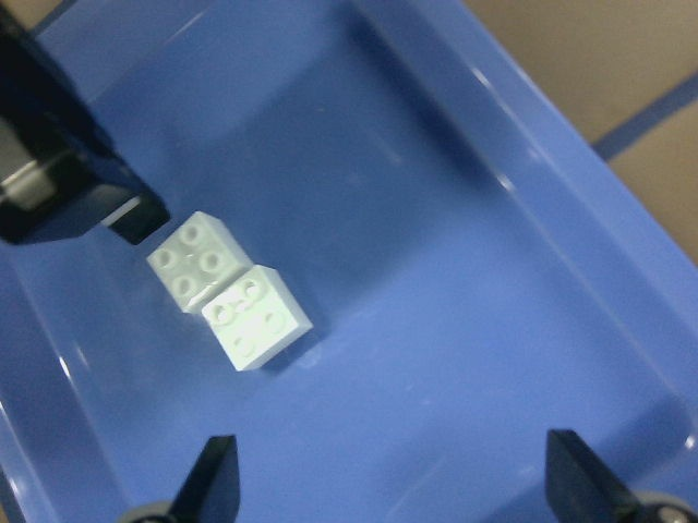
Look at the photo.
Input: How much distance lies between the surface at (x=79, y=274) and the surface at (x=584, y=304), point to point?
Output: My estimate is 23.7 centimetres.
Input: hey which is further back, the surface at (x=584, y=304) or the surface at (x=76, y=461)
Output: It would be the surface at (x=76, y=461).
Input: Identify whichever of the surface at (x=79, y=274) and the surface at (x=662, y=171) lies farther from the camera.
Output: I think the surface at (x=79, y=274).
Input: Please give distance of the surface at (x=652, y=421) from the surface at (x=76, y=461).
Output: That's roughly 24.3 centimetres.
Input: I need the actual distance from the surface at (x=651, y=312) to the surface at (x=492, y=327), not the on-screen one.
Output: roughly 5.6 centimetres
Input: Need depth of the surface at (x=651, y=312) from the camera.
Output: It's 17.4 centimetres away.
